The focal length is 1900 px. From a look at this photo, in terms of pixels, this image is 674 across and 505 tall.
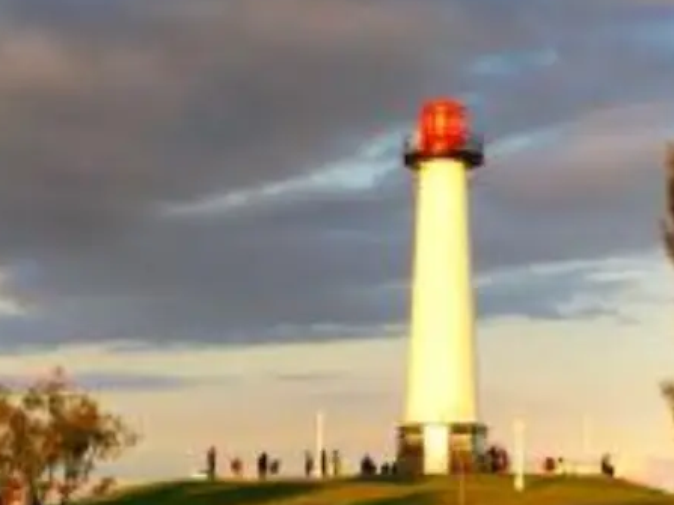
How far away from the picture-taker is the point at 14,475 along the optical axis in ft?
218

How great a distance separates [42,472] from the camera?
6614cm

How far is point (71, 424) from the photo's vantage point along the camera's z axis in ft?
215

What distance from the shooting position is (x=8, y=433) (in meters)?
65.7

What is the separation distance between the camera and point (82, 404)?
66247 mm
